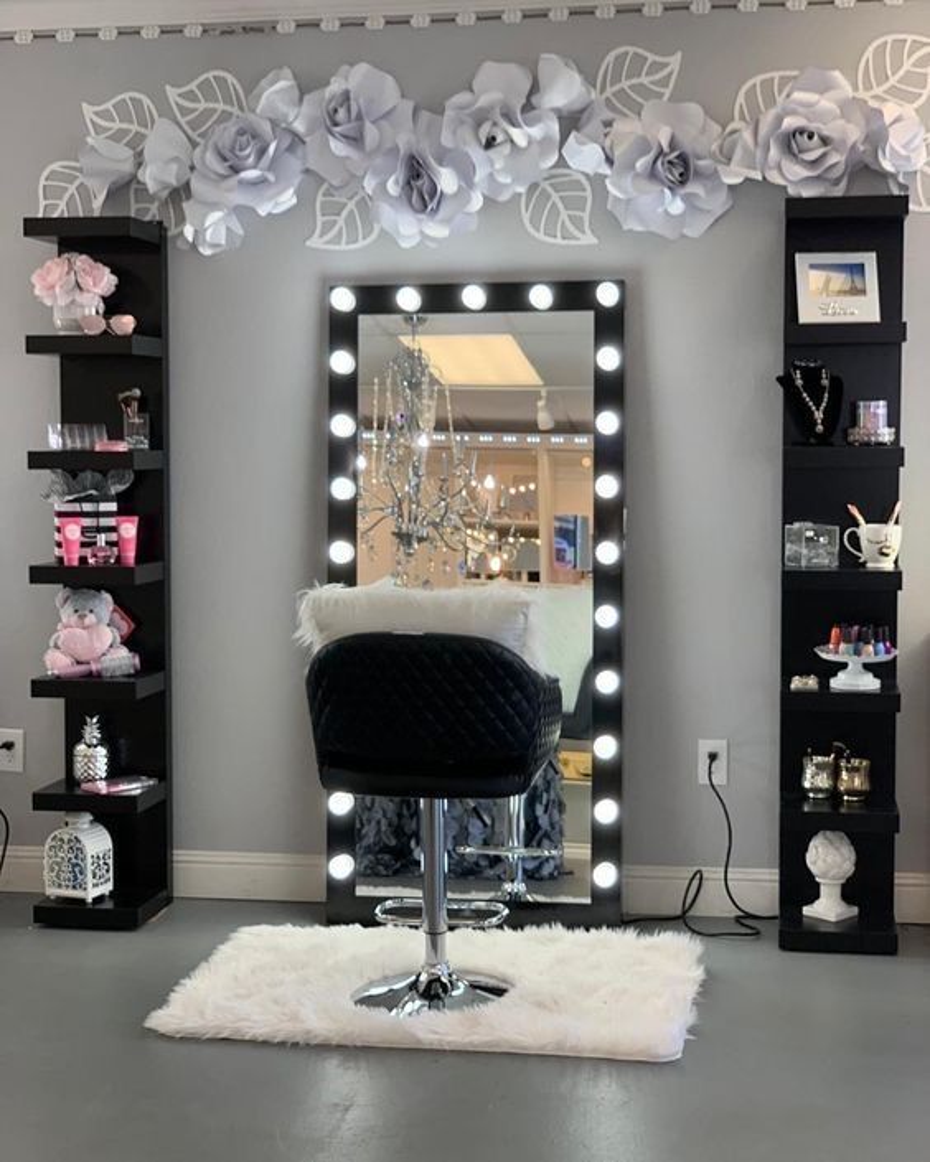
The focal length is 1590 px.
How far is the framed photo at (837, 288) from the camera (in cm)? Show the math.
Edge pixels: (795, 288), (878, 288)
Physical size ≈ 20.9 cm
Size in pixels = 878 - 795 = 83 px
Depth = focal length · physical size / size in pixels = 1590 · 20.9 / 83 = 400.4 cm
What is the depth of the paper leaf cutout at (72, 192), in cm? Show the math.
Edge pixels: (37, 210), (100, 210)
Physical size ≈ 17.2 cm
Size in pixels = 100 - 37 = 63 px
Depth = focal length · physical size / size in pixels = 1590 · 17.2 / 63 = 434.1 cm
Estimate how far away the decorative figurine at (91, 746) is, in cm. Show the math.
Edge pixels: (91, 715), (90, 784)
Physical size ≈ 18.1 cm
Size in pixels = √((91 - 90)² + (784 - 715)²) = 69 px
Depth = focal length · physical size / size in pixels = 1590 · 18.1 / 69 = 417.1 cm
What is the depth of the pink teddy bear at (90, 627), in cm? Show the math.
Edge pixels: (43, 656), (136, 656)
Physical size ≈ 24.1 cm
Size in pixels = 136 - 43 = 93 px
Depth = focal length · physical size / size in pixels = 1590 · 24.1 / 93 = 412.0 cm
